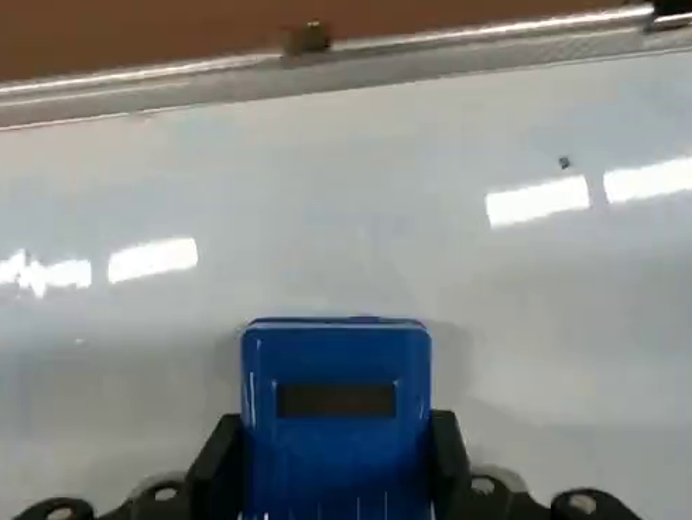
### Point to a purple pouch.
I'd need a view that shows the purple pouch, and this one doesn't.

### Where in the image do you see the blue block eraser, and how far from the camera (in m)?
(338, 499), 0.14 m

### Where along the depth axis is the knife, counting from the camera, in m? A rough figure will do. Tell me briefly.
I'd need a view that shows the knife, and this one doesn't.

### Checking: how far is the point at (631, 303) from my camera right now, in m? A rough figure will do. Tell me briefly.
Roughly 0.17 m.

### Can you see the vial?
No.

